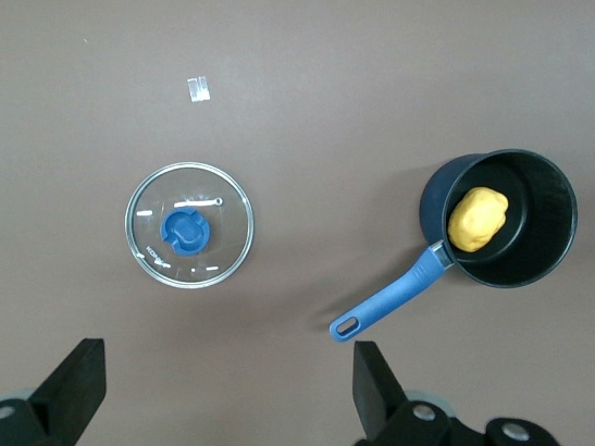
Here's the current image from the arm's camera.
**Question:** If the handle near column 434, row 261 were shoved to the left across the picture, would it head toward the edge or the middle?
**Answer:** the middle

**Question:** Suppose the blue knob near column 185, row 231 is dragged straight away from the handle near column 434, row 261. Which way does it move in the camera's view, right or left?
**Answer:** left

